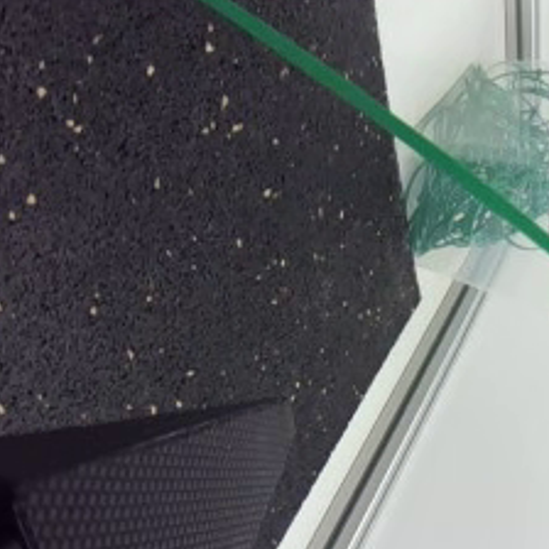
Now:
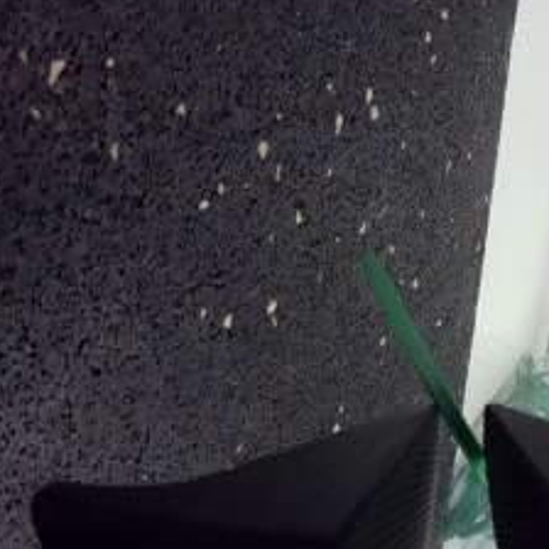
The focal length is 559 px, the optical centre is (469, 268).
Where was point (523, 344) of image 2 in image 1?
[473, 52]
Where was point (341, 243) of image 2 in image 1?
out of view
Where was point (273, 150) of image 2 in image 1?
out of view
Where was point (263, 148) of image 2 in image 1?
out of view
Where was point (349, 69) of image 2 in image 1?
out of view
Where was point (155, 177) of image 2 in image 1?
out of view
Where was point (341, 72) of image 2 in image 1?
out of view
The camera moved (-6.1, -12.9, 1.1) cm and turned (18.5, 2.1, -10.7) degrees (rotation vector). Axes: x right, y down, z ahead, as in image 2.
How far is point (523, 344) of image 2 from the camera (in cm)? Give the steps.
Match in image 1: (473, 52)
Lens distortion: too large to triangulate
Depth by eye ≈ 63.8 cm
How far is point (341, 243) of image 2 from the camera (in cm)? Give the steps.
Match in image 1: out of view, so can't triangulate
Depth by eye ≈ 22.1 cm
